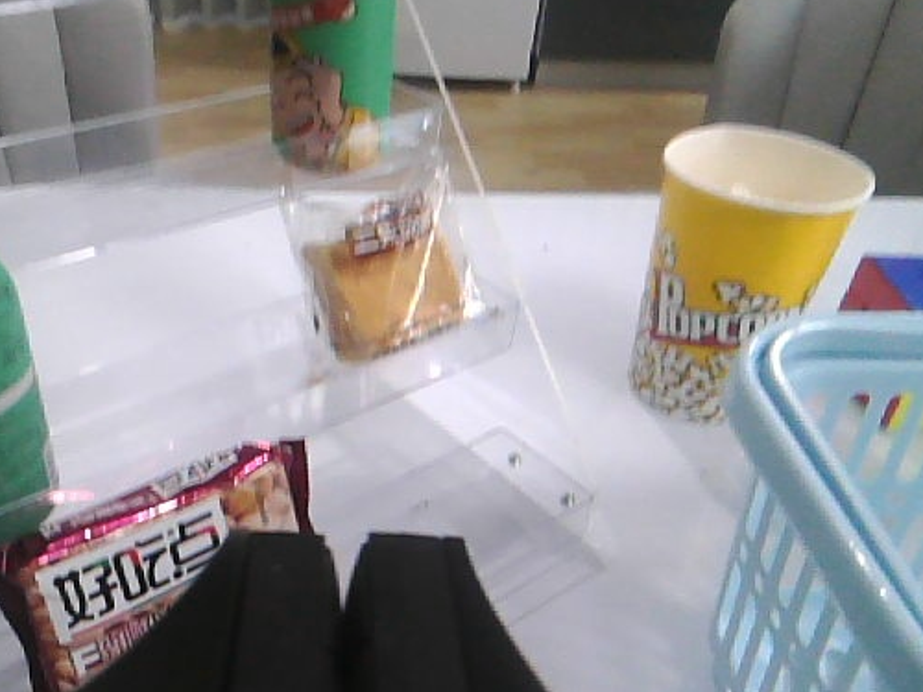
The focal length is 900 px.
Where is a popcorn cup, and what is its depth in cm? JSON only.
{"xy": [761, 202], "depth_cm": 50.8}
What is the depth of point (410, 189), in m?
0.479
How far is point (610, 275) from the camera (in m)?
0.788
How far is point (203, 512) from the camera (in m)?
0.385
